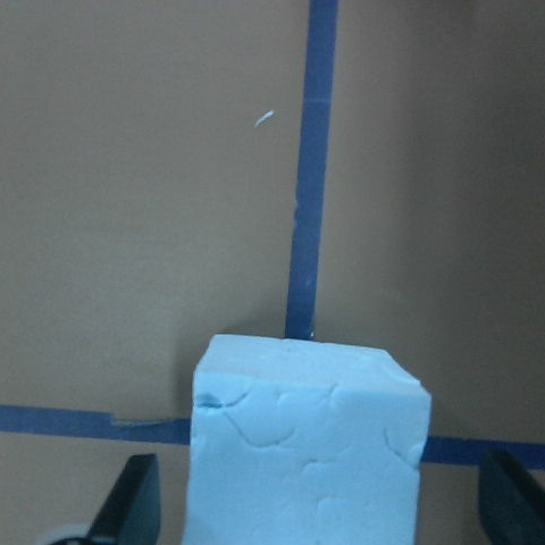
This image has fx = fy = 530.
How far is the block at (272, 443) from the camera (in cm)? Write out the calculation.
True size ~ 5.7 cm
Edges: (191, 438), (421, 454)
Apparent size = sqrt((421 - 191)**2 + (454 - 438)**2) = 231 px
Depth = focal length * true size / apparent size = 530 * 5.7 / 231 = 13.1 cm
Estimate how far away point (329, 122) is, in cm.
18.0
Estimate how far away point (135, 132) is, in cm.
18.0
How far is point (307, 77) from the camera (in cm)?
17.9
